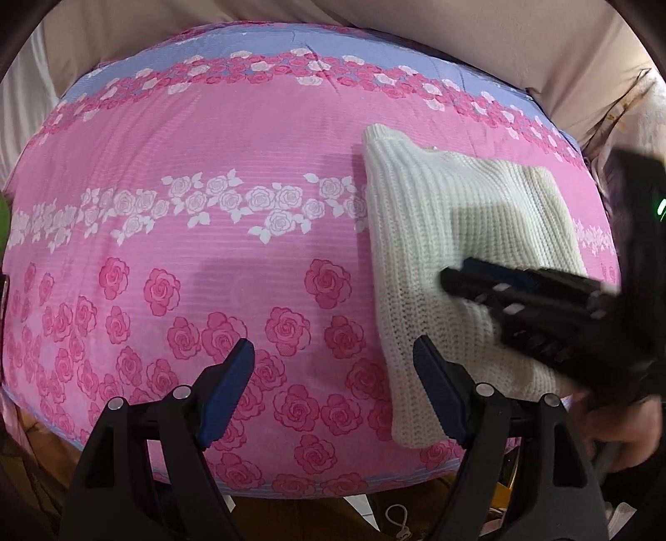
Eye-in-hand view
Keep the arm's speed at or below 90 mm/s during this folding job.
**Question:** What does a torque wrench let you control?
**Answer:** It lets you control how tightly a bolt or nut is turned by setting or measuring the torque applied.

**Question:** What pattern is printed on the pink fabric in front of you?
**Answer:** It is printed with roses, some in darker pink and some in white.

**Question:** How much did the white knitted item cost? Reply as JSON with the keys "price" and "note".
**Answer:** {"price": null, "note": "I can't tell the price from the photo."}

**Question:** From this vantage point, how far off is the pink rose-print bed cover @ (x=207, y=167)? Report lengths in cm. Roughly is fine. Leave out the unit.
**Answer:** 22

**Question:** Who's farther from the camera here, the spot at pixel (x=189, y=194) or the spot at pixel (x=499, y=269)?
**Answer:** spot at pixel (x=189, y=194)

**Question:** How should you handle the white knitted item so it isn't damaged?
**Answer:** Grip a folded section gently and lift slowly, so the knit doesn't snag or stretch.

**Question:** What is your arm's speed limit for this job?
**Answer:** 90 mm/s

